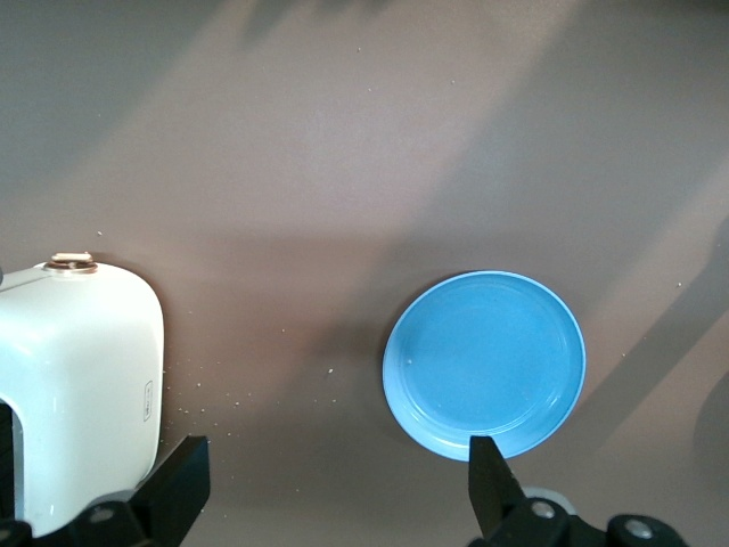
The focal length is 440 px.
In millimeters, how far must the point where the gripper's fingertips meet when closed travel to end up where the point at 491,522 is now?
62

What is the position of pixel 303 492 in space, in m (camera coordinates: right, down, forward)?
(-0.070, 0.233, 0.478)

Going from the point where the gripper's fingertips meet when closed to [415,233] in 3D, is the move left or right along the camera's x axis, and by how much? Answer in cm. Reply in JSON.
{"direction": "right", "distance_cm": 5.6}

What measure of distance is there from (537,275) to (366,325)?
17.8 cm

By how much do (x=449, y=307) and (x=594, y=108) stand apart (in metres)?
0.230

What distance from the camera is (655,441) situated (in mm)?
479

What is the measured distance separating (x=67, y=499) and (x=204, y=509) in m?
0.205

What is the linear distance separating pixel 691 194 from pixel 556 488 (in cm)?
33.9

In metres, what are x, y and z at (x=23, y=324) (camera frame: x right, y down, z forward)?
(-0.218, 0.029, 0.276)

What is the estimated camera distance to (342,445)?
18.44 inches

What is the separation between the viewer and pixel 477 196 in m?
0.422

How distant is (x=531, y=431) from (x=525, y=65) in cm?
35.6

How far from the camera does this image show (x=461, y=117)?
1.338 feet

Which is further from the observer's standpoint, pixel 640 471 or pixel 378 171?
pixel 640 471

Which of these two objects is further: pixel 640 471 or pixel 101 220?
pixel 640 471

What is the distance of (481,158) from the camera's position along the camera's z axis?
416mm

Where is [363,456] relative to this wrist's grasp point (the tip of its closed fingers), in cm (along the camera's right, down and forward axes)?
(0.6, 12.8, 30.7)

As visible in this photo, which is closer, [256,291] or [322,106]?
[322,106]

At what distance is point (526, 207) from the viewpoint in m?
0.426

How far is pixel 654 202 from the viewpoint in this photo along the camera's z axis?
42.9 cm

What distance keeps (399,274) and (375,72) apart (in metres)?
0.187

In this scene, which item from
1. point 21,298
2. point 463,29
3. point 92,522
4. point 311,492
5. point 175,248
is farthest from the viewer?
point 311,492

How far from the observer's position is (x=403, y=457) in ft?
1.553

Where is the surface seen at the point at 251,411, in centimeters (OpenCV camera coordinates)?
(-12.2, 13.9, 45.8)

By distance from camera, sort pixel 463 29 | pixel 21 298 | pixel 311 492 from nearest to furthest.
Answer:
pixel 21 298, pixel 463 29, pixel 311 492

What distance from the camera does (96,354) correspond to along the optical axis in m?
0.316

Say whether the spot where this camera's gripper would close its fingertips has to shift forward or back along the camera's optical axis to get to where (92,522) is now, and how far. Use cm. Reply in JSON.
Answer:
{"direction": "back", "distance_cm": 6.4}
